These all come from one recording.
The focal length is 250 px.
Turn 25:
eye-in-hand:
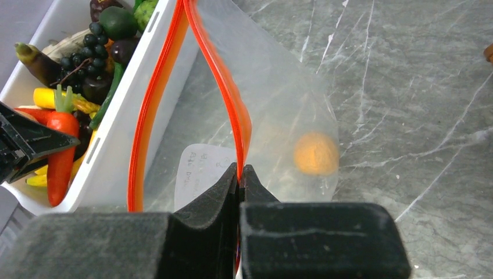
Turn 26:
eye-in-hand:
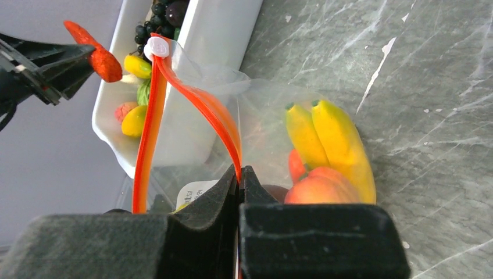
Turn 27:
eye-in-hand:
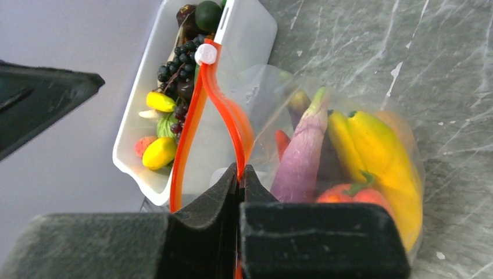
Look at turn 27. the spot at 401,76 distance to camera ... 33 centimetres.
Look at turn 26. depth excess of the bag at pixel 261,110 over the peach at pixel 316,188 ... 21 centimetres.
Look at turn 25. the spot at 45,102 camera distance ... 45 centimetres.
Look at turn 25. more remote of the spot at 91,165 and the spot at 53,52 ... The spot at 53,52.
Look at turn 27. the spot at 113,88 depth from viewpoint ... 61 centimetres.
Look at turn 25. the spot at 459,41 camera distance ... 36 centimetres.
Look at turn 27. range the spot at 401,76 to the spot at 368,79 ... 4 centimetres.
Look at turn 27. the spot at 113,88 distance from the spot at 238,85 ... 35 centimetres.
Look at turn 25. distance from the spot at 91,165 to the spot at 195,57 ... 29 centimetres.
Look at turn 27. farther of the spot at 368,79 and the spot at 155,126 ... The spot at 155,126.
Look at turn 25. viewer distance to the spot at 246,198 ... 9 centimetres.
